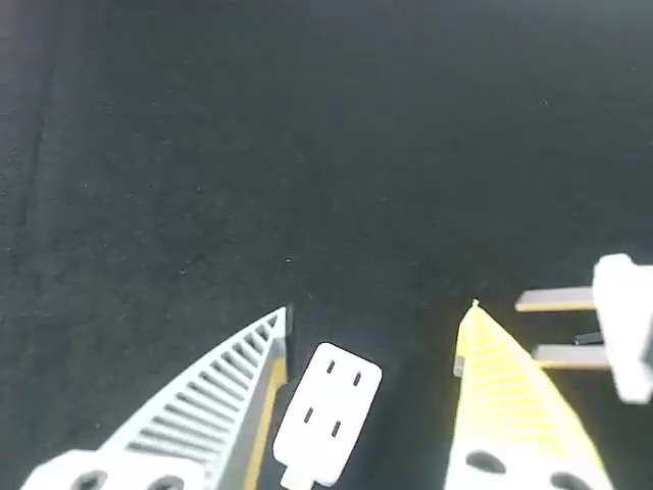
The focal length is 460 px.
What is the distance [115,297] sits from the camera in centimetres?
25.0

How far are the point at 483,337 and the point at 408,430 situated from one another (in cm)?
12.4

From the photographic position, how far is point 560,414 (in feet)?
0.28

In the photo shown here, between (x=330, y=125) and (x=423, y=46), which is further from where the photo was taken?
(x=423, y=46)

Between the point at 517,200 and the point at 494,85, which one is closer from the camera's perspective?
the point at 517,200

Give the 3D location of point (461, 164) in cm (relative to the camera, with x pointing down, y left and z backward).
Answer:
(-6.1, -10.6, -35.7)

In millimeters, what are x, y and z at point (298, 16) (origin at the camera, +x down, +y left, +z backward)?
(-243, 28, -494)

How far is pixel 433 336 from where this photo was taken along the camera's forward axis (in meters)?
0.26

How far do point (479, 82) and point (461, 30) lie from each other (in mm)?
87

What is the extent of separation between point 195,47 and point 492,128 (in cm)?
27.9

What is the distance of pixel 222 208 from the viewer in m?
0.30

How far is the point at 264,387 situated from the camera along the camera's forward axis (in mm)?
105

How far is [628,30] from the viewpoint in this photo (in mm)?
504

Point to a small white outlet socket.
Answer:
(329, 411)

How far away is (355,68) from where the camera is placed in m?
0.44

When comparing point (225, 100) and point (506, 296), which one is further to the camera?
point (225, 100)

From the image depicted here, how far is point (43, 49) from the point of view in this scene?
15.78 inches

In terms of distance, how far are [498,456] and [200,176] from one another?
0.920 feet
